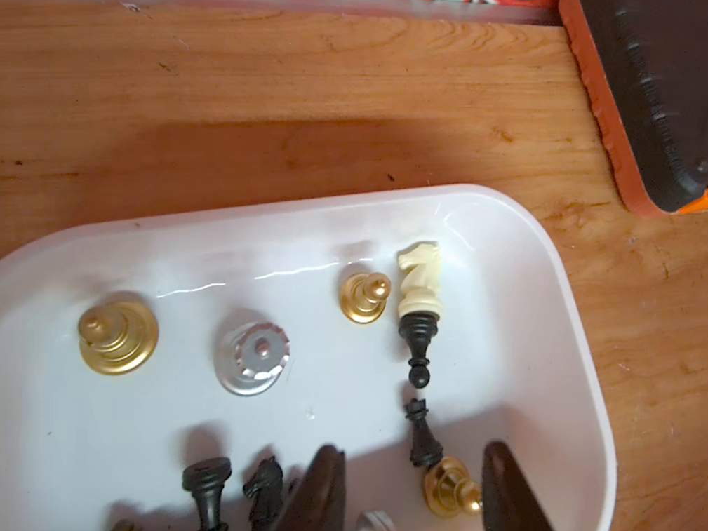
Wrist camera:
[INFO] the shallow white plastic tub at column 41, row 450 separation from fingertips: 18.2 cm
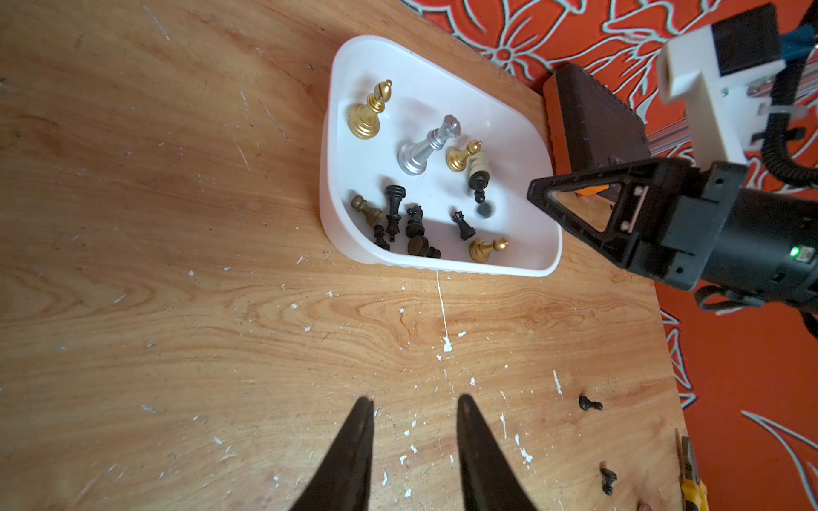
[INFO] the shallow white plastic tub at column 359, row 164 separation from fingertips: 20.5 cm
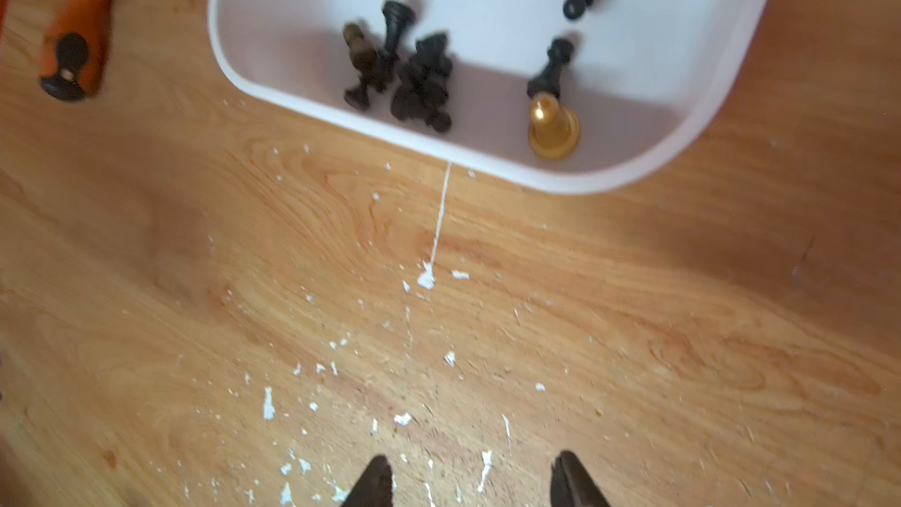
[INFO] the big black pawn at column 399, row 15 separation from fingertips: 21.9 cm
